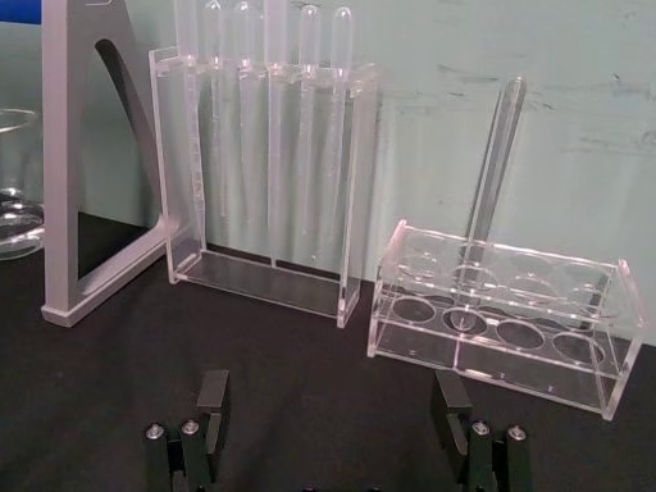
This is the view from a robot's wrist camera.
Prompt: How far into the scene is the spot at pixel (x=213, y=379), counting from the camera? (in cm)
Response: 15.7 cm or so.

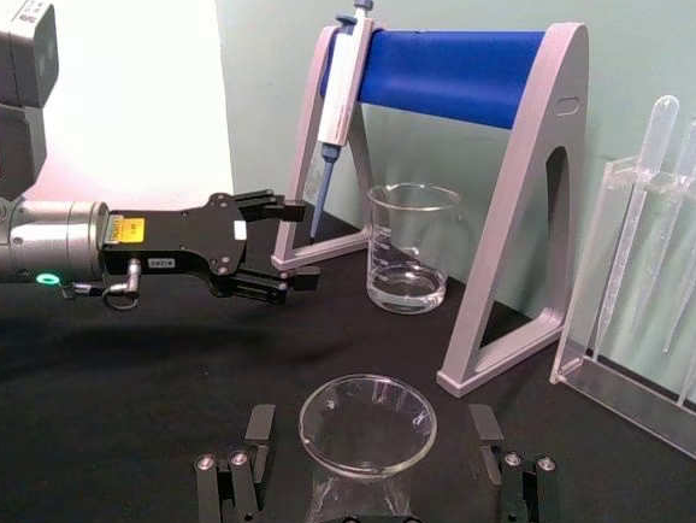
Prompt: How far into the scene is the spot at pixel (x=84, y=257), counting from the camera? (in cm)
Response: 31.1 cm or so.

